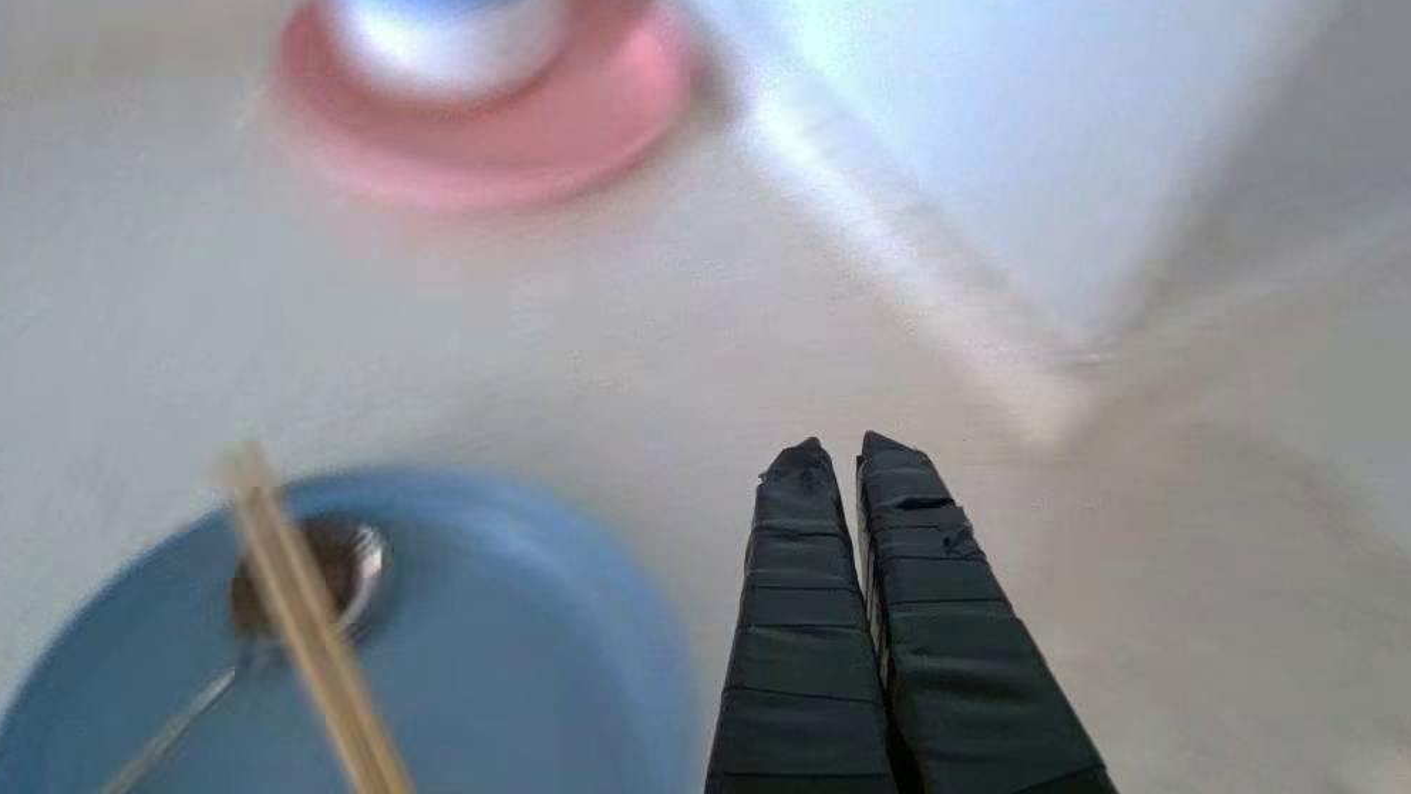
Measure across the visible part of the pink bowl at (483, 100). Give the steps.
True span ≈ 20.3 cm
Edges: (284, 108), (689, 92)
Span in pixels = √((689 - 284)² + (108 - 92)²) = 405 px
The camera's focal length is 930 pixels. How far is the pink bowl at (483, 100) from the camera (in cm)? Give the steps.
Depth = focal length × true span / span in pixels = 930 × 20.3 / 405 = 46.6 cm
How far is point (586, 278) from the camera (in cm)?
43.6
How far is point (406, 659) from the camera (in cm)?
32.2
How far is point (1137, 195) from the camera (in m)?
0.315
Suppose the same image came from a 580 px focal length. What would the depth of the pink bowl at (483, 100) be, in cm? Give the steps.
Depth = focal length × true span / span in pixels = 580 × 20.3 / 405 = 29.1 cm
